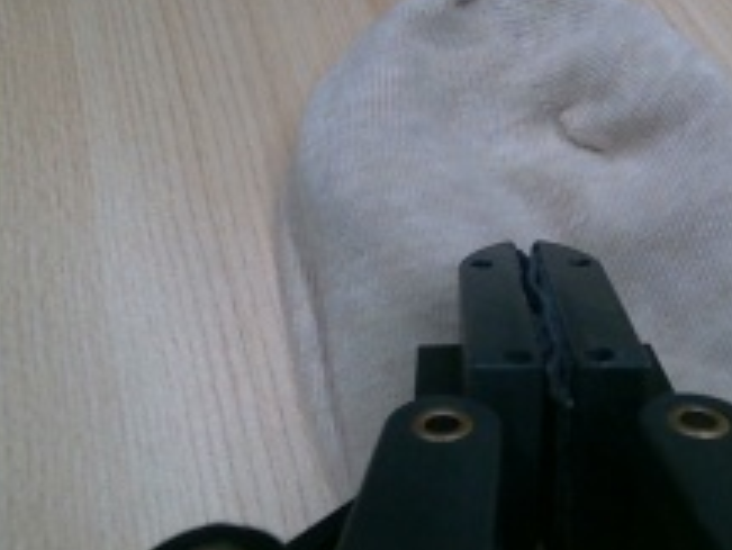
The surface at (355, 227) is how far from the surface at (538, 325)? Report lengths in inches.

1.4

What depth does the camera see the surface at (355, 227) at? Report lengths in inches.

4.2

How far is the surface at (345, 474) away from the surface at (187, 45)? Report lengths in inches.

3.8

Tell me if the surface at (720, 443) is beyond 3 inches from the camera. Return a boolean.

False

